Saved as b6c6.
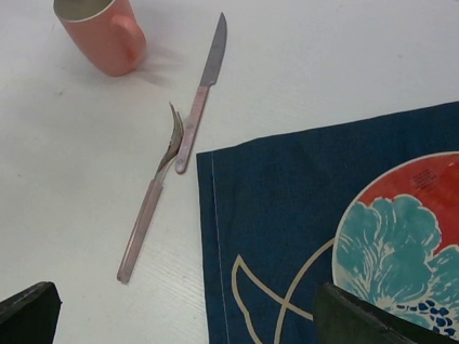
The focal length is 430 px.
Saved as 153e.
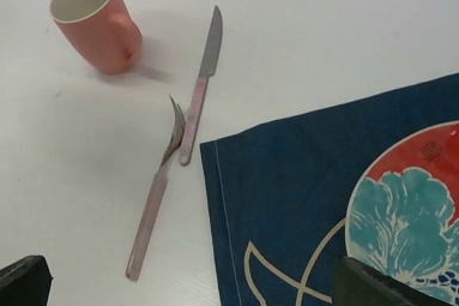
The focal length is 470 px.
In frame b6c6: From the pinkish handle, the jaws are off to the right as seen in the photo.
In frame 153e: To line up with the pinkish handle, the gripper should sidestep left.
